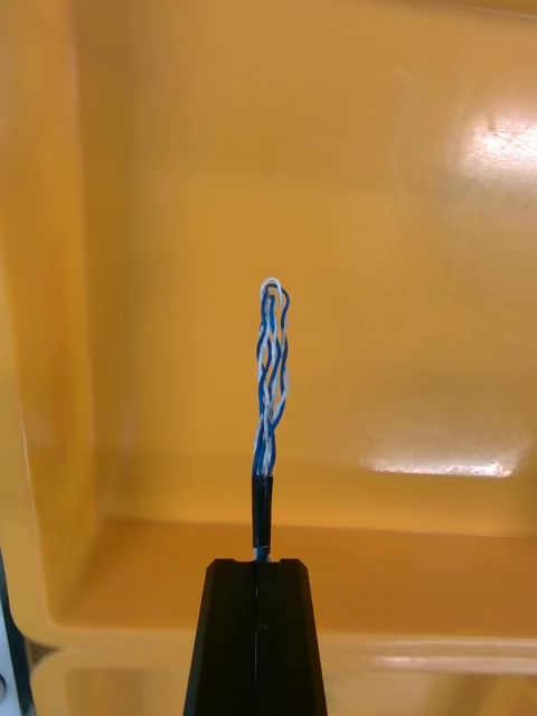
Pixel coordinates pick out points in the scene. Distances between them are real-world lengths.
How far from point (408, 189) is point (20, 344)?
0.170 m

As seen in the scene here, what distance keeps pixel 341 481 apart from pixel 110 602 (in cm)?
13.8

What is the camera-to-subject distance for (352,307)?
8.47 inches

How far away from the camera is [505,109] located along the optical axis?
0.603 feet

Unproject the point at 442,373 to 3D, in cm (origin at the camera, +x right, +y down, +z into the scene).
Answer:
(9.7, 0.8, 23.2)

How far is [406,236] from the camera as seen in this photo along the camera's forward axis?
7.99 inches

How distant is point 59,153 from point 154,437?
143 mm

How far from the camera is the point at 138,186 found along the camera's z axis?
7.41 inches

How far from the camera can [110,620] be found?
20.9cm

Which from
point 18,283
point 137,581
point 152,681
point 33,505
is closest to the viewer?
point 18,283

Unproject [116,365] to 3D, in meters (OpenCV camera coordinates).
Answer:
(-0.071, 0.004, 0.221)

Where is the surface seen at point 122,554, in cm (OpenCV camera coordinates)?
(-7.5, 10.8, 24.2)

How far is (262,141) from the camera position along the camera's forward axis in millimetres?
184

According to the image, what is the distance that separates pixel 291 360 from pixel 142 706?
0.310 metres

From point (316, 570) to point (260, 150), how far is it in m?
0.218

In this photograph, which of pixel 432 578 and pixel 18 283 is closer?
pixel 18 283

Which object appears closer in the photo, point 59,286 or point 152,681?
point 59,286

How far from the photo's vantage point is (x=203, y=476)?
0.252 m

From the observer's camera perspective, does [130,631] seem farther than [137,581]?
No

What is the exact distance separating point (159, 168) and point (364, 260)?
3.92 inches

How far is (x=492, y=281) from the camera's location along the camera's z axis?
21.3 cm

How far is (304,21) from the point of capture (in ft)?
0.551

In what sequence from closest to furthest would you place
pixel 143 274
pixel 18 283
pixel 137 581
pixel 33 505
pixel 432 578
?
pixel 18 283 < pixel 33 505 < pixel 143 274 < pixel 137 581 < pixel 432 578
